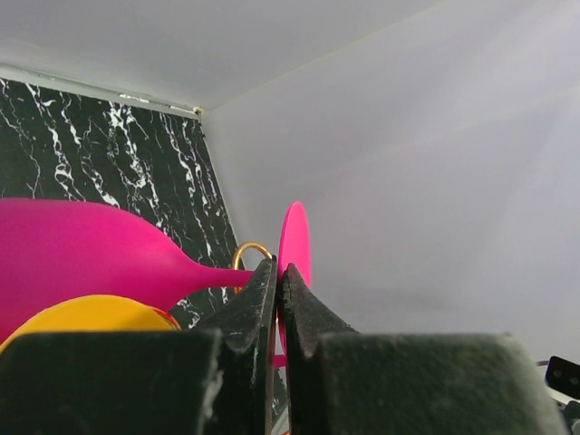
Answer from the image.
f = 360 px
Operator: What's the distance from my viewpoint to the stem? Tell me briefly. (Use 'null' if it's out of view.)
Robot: I'd estimate 0.148 m.
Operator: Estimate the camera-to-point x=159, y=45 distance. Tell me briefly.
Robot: Approximately 0.562 m.
